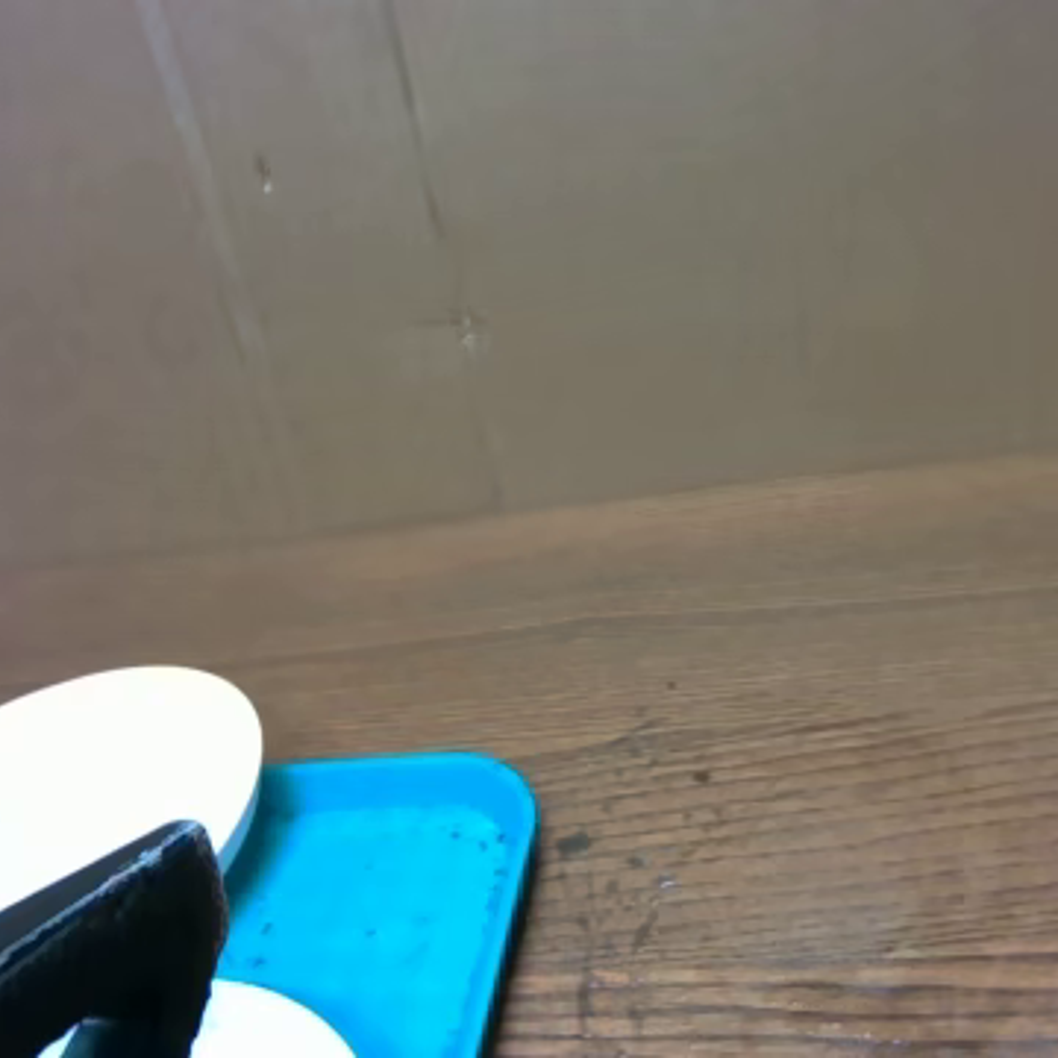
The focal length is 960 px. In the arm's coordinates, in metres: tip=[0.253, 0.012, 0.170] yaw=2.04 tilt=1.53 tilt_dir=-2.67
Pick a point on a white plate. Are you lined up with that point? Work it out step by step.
White plate: pixel (22, 794)
Going straight down, the gripper lands: below the picture
Offset right in the picture ≈ -0.306 m
Offset up in the picture ≈ 0.237 m
Picture right, in the arm's axes = (cos(yaw), sin(yaw)) = (cos(2.04), sin(2.04)) = (-0.452, 0.892)
Picture up, in the arm's axes = (-sin(yaw), cos(yaw)) = (-0.892, -0.452)
Move = offset right × picture right + offset up × picture up = -0.306 × (-0.452, 0.892) + 0.237 × (-0.892, -0.452) = (-0.073, -0.380) m
New position = tip + move = (0.253, 0.012) + (-0.073, -0.380) = (0.180, -0.368) m
Distance to move = √((-0.073)² + (-0.380)²) = 0.387 m
Lined up (within 0.02 m)? 0.387 ≥ 0.02, so no
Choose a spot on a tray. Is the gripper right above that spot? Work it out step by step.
Tray: pixel (404, 853)
Going straight down, the gripper lands: below the picture
Offset right in the picture ≈ -0.131 m
Offset up in the picture ≈ 0.197 m
Picture right, in the arm's axes = (cos(yaw), sin(yaw)) = (cos(2.04), sin(2.04)) = (-0.452, 0.892)
Picture up, in the arm's axes = (-sin(yaw), cos(yaw)) = (-0.892, -0.452)
Move = offset right × picture right + offset up × picture up = -0.131 × (-0.452, 0.892) + 0.197 × (-0.892, -0.452) = (-0.117, -0.206) m
New position = tip + move = (0.253, 0.012) + (-0.117, -0.206) = (0.136, -0.194) m
Distance to move = √((-0.117)² + (-0.206)²) = 0.237 m
Lined up (within 0.02 m)? 0.237 ≥ 0.02, so no
